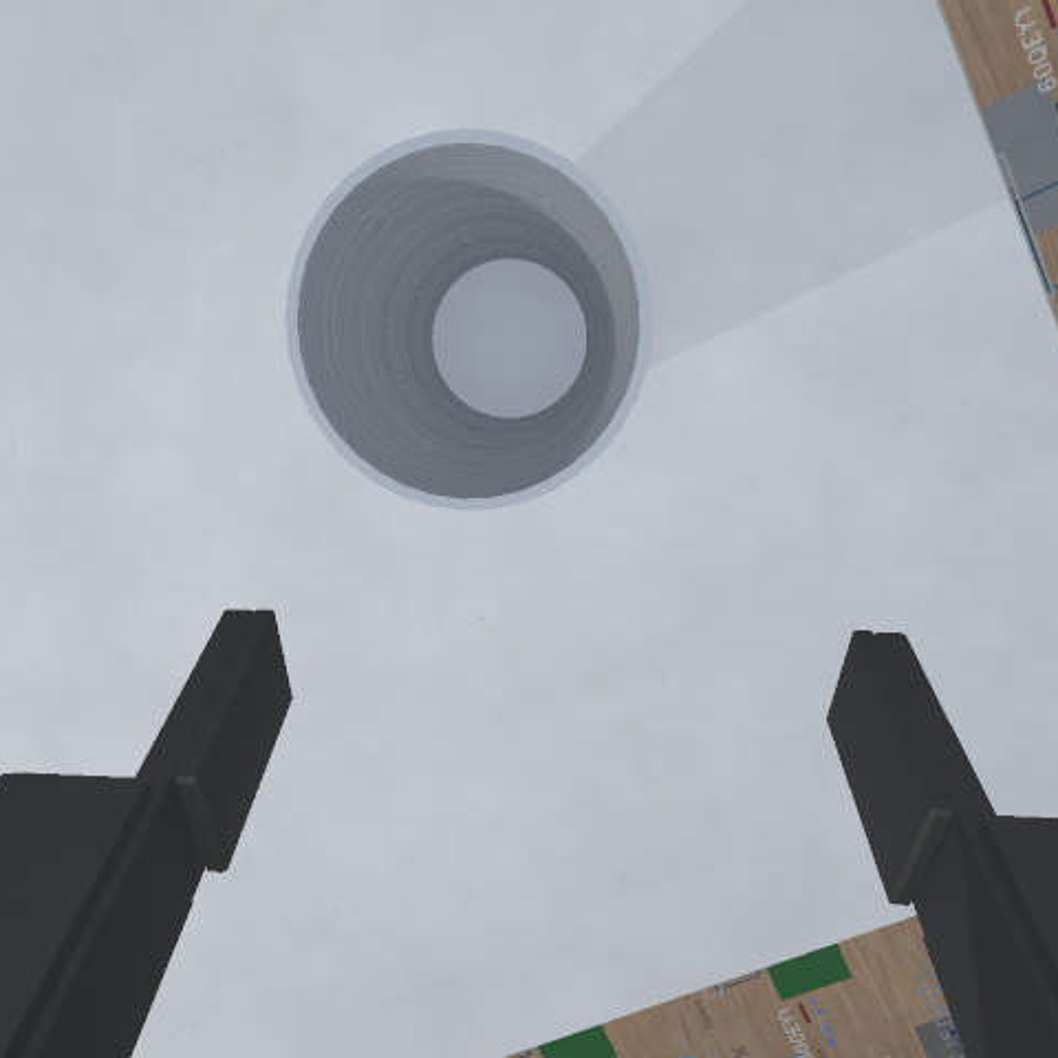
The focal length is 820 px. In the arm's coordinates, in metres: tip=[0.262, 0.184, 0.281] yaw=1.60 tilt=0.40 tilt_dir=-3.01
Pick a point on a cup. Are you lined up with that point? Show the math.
Cup: at (468, 320)
Spot straight below the gripper: (581, 463)
Error right in the picture ≈ -0.043 m
Error up in the picture ≈ 0.051 m
Picture right, in the arm's axes = (cos(yaw), sin(yaw)) = (cos(1.60), sin(1.60)) = (-0.029, 1.000)
Picture up, in the arm's axes = (-sin(yaw), cos(yaw)) = (-1.000, -0.029)
Move = error right * picture right + error up * picture up = -0.043 * (-0.029, 1.000) + 0.051 * (-1.000, -0.029) = (-0.050, -0.044) m
New position = tip + move = (0.262, 0.184) + (-0.050, -0.044) = (0.212, 0.140) m
Distance to move = sqrt((-0.050)^2 + (-0.044)^2) = 0.067 m
Lined up (within 0.02 m)? 0.067 >= 0.02, so no
